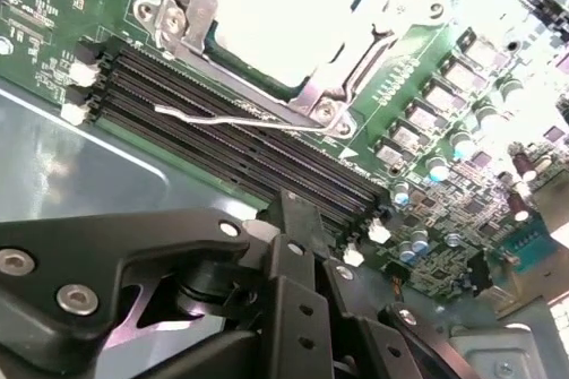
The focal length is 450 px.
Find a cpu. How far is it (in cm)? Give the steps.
Pixel: (261, 19)
Opposite edges: (214, 33), (344, 33)
Span in pixels = 344 - 214 = 130 px
Actual span: about 4.9 cm
Distance from the camera = focal length * actual span / span in pixels = 450 * 4.9 / 130 = 17.0 cm
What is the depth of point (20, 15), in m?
0.187
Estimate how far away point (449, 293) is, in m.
0.259
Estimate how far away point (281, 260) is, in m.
0.111
